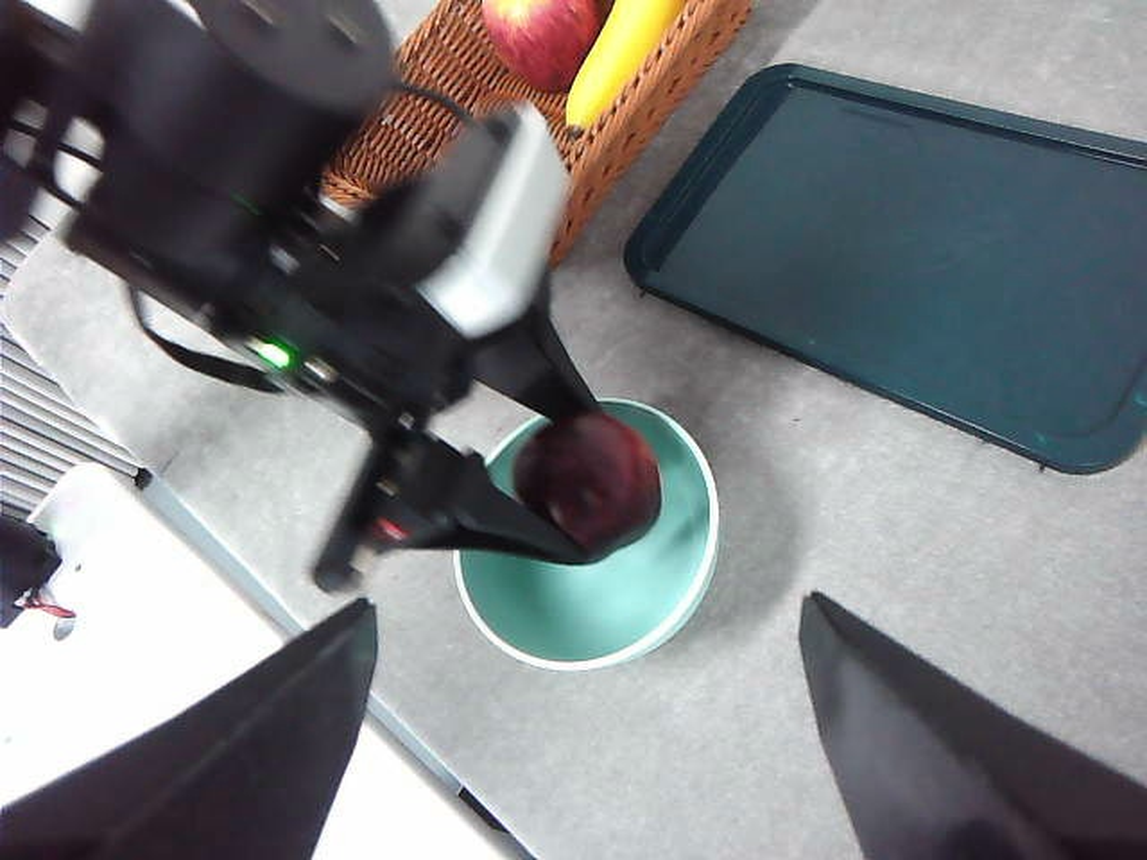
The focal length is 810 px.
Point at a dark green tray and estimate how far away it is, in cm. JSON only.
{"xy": [896, 251], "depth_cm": 40.2}
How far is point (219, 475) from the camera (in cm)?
51.3
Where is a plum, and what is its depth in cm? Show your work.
Position in the image: (590, 481)
Edge pixels: (536, 433), (651, 522)
Size in the image = √((651 − 536)² + (522 − 433)²) = 145 px
Physical size ≈ 5.2 cm
Distance = focal length × physical size / size in the image = 810 × 5.2 / 145 = 29.0 cm
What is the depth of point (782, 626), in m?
0.35
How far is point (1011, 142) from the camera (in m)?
0.40
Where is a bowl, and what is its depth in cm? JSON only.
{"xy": [592, 601], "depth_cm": 38.3}
